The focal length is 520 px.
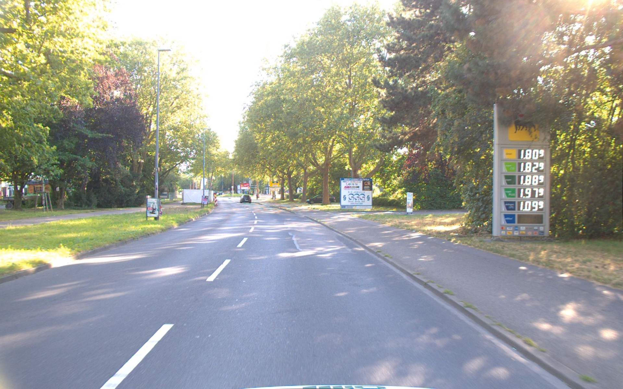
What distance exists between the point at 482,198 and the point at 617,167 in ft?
18.3

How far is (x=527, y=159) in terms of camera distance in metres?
16.5

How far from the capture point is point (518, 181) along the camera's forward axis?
1567cm

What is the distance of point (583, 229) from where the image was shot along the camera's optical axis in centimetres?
1646

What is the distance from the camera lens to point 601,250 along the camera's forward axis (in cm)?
1245

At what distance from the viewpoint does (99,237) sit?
16.7 meters

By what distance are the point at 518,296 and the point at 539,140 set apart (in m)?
9.12

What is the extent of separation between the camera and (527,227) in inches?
648

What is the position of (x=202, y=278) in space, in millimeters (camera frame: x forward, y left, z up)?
(9236, 2010, -1469)

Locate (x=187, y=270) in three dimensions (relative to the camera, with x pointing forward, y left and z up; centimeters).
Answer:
(1059, 262, -152)

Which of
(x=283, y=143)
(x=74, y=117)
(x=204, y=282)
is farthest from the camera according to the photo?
(x=283, y=143)

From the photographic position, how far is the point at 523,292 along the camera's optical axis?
822 cm

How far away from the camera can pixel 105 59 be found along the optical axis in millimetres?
20228

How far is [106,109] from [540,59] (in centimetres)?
4209

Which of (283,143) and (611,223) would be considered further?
(283,143)

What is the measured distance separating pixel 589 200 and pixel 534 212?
1575mm

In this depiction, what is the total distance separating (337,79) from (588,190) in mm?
33538

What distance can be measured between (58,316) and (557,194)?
15.2m

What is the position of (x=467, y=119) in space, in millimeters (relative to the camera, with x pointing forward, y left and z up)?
(18438, -5307, 2426)

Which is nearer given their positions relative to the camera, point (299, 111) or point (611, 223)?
point (611, 223)

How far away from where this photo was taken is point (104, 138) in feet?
138

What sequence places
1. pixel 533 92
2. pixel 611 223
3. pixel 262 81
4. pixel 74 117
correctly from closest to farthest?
pixel 611 223 < pixel 533 92 < pixel 74 117 < pixel 262 81

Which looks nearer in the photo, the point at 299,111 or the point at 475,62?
the point at 475,62
